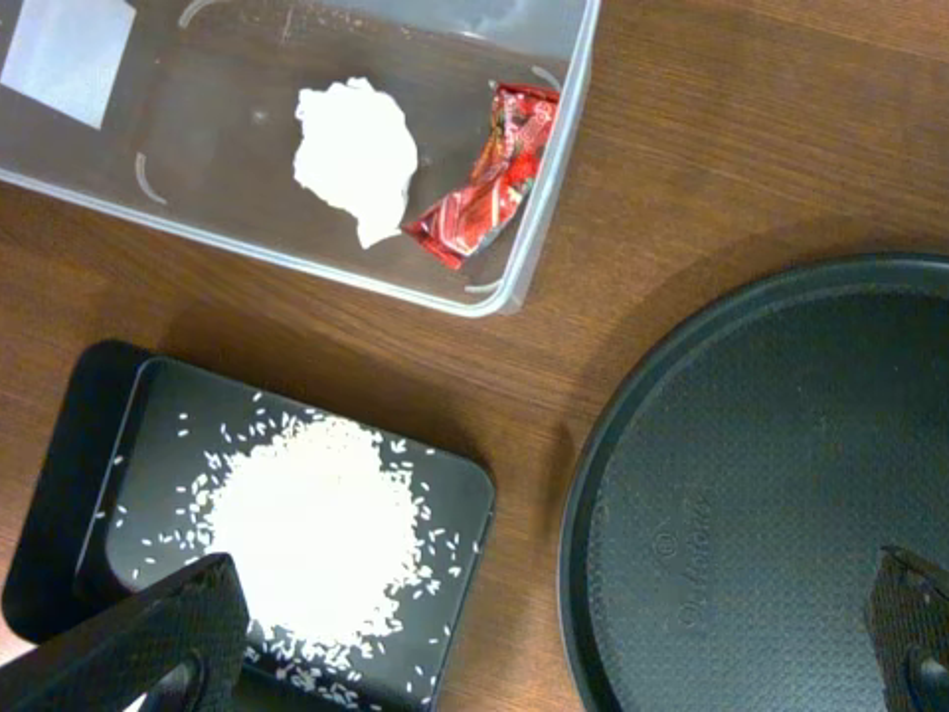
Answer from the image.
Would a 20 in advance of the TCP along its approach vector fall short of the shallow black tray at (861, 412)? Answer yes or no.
no
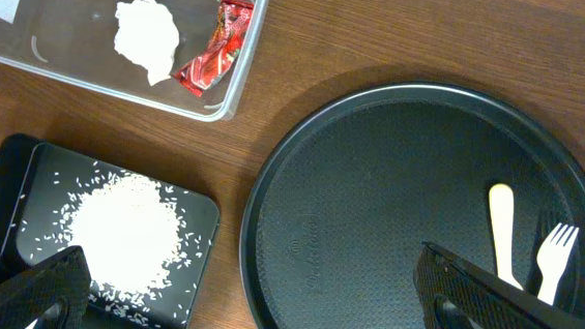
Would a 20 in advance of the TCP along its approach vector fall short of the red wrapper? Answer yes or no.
no
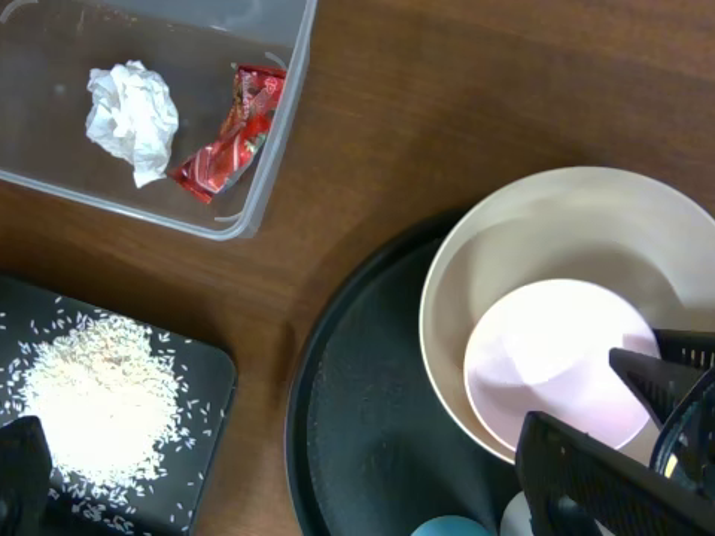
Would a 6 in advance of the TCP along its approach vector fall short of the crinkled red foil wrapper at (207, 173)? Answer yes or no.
yes
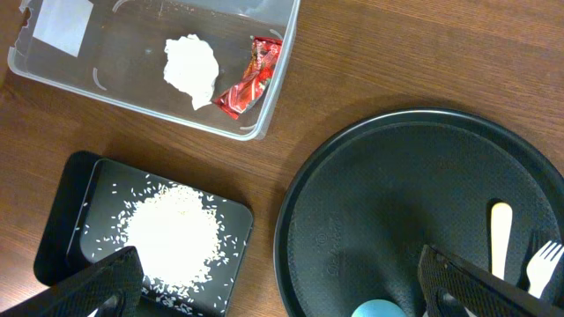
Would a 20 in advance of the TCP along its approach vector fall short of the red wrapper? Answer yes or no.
no
